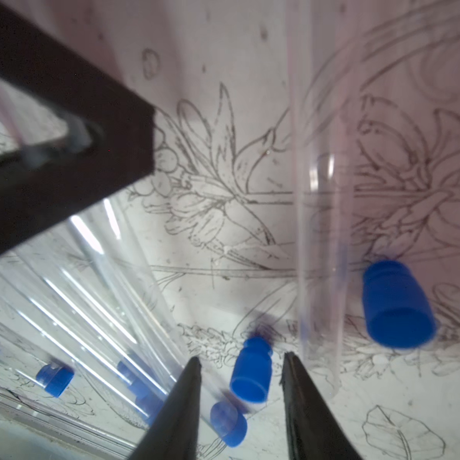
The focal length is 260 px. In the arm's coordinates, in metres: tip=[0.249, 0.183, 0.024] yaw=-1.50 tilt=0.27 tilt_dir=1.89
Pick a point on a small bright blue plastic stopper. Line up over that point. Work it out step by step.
Small bright blue plastic stopper: pixel (249, 370)
Where the gripper would land: (245, 369)
Gap right in the picture ≈ 0.002 m
Gap up in the picture ≈ 0.000 m
Picture right, in the arm's axes = (cos(yaw), sin(yaw)) = (cos(-1.50), sin(-1.50)) = (0.071, -0.997)
Picture up, in the arm's axes = (-sin(yaw), cos(yaw)) = (0.997, 0.071)
Move = gap right * picture right + gap up * picture up = 0.002 * (0.071, -0.997) + 0.000 * (0.997, 0.071) = (0.000, -0.002) m
Goal = tip + move = (0.249, 0.183) + (0.000, -0.002) = (0.249, 0.181) m
Distance to move = sqrt(0.000^2 + (-0.002)^2) = 0.002 m
Lined up to begin with (within 0.02 m)? 0.002 < 0.02, so yes
